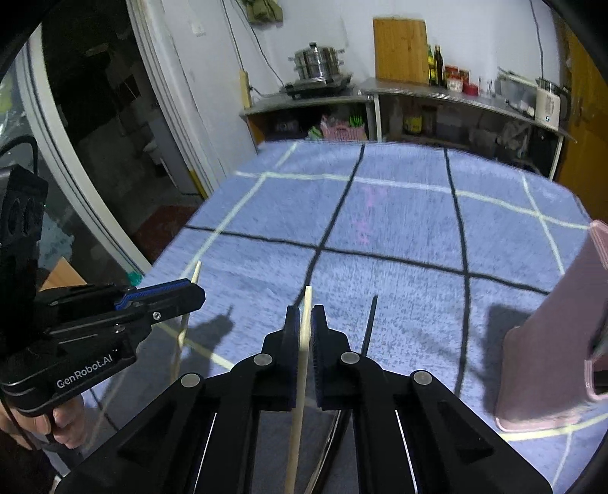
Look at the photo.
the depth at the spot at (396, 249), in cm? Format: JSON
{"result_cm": 24.0}
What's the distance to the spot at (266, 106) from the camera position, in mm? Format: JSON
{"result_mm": 1054}
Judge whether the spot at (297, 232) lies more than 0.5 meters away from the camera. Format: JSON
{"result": false}
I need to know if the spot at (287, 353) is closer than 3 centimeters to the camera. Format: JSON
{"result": false}
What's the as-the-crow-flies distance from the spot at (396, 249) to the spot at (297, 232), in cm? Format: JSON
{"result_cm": 12.2}
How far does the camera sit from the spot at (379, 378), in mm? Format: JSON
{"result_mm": 67}
